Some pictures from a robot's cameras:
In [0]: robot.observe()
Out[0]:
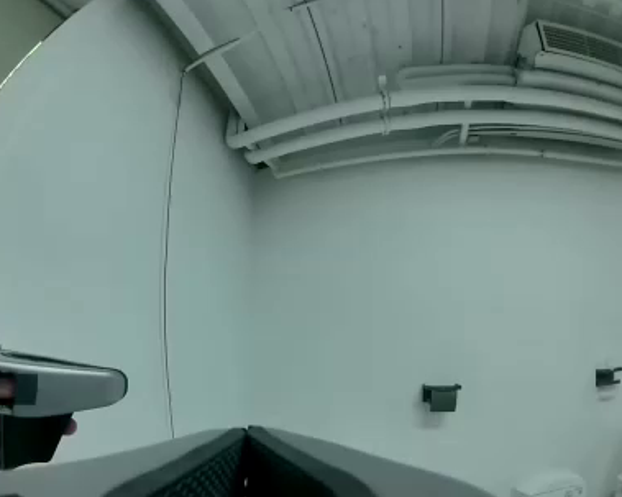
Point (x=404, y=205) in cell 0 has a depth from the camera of one hundred sixty-four centimetres.
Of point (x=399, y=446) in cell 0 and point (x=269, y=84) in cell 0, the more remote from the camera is point (x=269, y=84) in cell 0.
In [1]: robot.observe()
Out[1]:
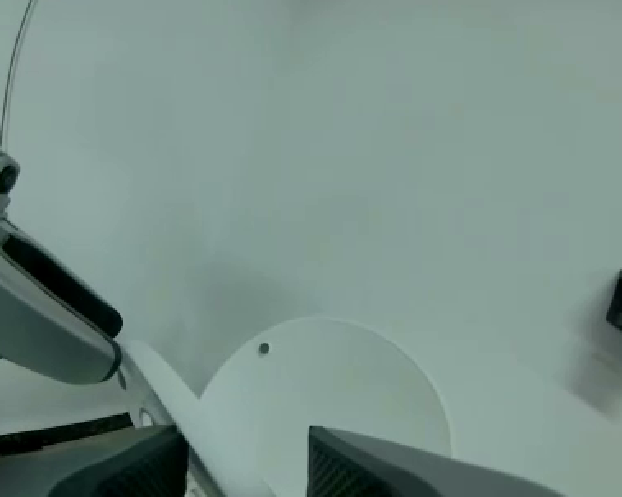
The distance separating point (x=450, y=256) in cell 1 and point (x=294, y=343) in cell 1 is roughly thirty-eight centimetres.
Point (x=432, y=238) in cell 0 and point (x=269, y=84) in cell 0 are one hundred forty-seven centimetres apart.
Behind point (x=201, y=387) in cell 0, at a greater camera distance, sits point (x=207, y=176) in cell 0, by forty centimetres.
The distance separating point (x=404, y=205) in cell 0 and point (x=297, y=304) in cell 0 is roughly ninety-three centimetres.
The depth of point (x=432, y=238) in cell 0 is one hundred fifty-one centimetres.
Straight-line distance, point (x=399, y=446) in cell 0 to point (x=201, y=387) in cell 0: one hundred eleven centimetres.
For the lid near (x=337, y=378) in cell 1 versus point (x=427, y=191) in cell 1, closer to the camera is the lid near (x=337, y=378) in cell 1.
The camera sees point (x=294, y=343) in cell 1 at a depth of thirty-two centimetres.
